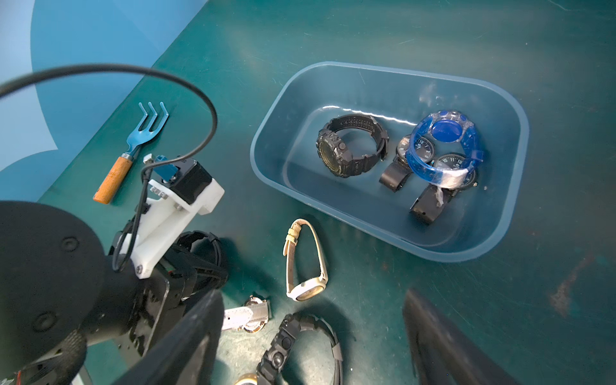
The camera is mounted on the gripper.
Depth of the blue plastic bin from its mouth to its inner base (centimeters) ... 6.4
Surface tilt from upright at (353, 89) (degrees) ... 9
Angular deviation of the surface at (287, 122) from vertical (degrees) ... 9
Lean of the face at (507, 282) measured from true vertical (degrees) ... 90
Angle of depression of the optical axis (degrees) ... 62
